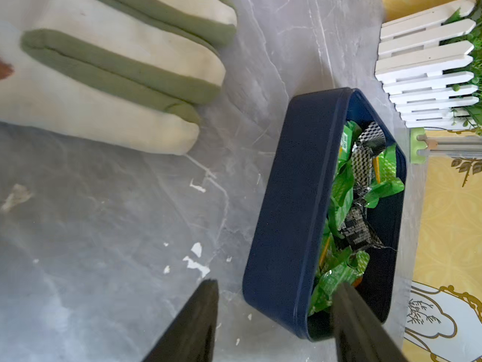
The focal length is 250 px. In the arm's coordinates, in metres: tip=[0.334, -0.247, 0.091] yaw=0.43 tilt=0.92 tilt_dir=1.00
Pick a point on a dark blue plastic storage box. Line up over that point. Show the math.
Dark blue plastic storage box: at (294, 176)
Going straight down, the gripper lands at: (167, 239)
Error right in the image: about 0.094 m
Error up in the image: about 0.032 m
Image right, in the arm's axes = (cos(yaw), sin(yaw)) = (cos(0.43), sin(0.43)) = (0.909, 0.417)
Image up, in the arm's axes = (-sin(yaw), cos(yaw)) = (-0.417, 0.909)
Move = error right * image right + error up * image up = 0.094 * (0.909, 0.417) + 0.032 * (-0.417, 0.909) = (0.072, 0.068) m
New position = tip + move = (0.334, -0.247) + (0.072, 0.068) = (0.406, -0.179) m
Length of the move = sqrt(0.072^2 + 0.068^2) = 0.099 m
Already lined up (within 0.02 m)? 0.099 >= 0.02, so no
